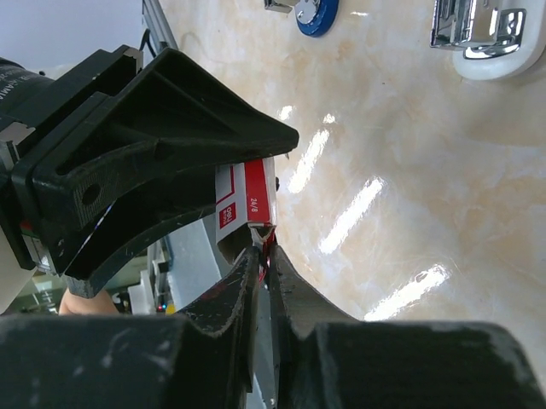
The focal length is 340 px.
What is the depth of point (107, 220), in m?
0.158
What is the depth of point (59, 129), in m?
0.109
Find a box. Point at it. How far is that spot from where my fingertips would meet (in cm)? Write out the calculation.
Where the fingertips would meet: at (264, 252), depth ≈ 14.9 cm
Box: at (245, 185), depth ≈ 15.2 cm
Ahead = object depth - fingertip depth = 15.2 - 14.9 = 0.3 cm
Right of the fingertips ≈ -0.9 cm
Down from the fingertips ≈ -3.0 cm
Straight-line distance = √(ahead² + right² + down²) = √(0.3² + (-0.9)² + (-3.0)²) = 3.1 cm
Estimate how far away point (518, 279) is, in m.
0.130
